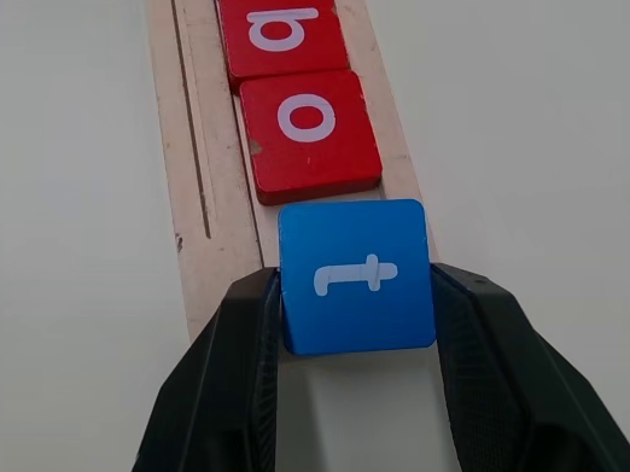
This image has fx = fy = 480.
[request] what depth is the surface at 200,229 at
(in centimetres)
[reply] approximately 10.9 cm
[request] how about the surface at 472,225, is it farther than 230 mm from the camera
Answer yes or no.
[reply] no
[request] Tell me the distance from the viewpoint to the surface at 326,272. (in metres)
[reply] approximately 0.092 m
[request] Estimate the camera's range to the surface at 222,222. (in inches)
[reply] approximately 4.3 in
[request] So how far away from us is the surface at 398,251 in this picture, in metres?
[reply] approximately 0.095 m
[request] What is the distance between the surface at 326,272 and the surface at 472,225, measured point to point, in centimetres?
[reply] approximately 5.0 cm
